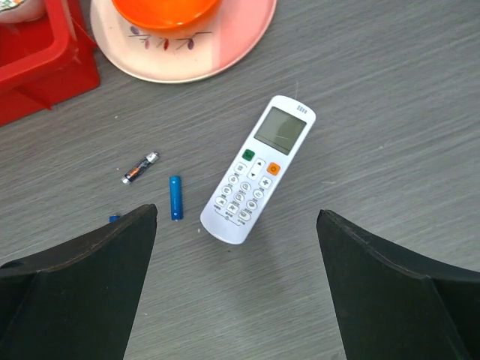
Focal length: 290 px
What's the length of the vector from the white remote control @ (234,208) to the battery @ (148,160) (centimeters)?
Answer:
10.1 cm.
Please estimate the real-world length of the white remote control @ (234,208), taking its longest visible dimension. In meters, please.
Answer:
0.144 m.
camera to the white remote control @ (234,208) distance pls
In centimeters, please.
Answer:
25.7 cm.
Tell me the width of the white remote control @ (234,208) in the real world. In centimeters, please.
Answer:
4.5 cm.
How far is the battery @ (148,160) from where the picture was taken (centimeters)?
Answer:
29.0 cm.
